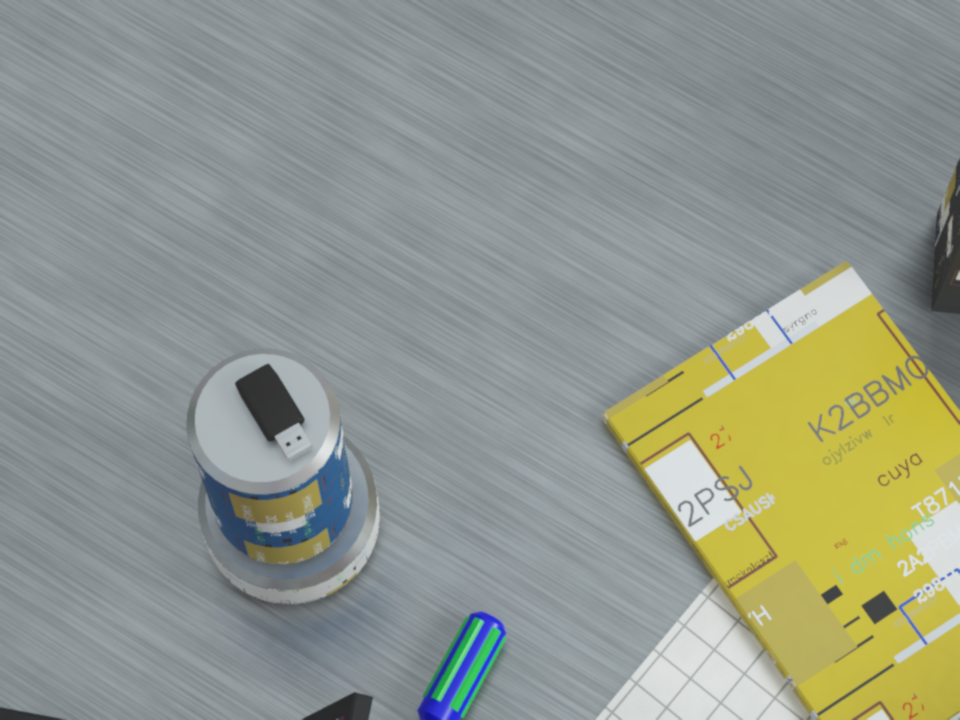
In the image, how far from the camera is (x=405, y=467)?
1310 millimetres

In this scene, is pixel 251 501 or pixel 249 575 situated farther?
pixel 249 575

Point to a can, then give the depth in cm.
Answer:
(257,470), 114.6 cm

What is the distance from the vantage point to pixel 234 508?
3.865 feet

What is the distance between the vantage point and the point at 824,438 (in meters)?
1.303

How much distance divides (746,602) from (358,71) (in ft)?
1.117

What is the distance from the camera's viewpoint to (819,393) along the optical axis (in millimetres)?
1311

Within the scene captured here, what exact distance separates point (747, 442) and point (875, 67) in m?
0.218

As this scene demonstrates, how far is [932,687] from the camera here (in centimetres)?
126.2

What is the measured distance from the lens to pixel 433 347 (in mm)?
1331

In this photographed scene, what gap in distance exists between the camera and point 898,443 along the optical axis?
130.2 centimetres

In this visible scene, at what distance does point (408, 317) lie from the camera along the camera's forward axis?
1.336m

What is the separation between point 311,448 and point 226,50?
31.6 centimetres

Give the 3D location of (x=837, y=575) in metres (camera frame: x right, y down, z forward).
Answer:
(0.170, 0.103, 1.280)

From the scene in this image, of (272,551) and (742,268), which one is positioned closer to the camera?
(272,551)

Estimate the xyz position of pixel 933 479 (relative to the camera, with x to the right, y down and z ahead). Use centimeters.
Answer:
(21.8, 5.8, 129.6)

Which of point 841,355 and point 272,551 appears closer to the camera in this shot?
point 272,551

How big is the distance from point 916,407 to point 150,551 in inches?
14.87
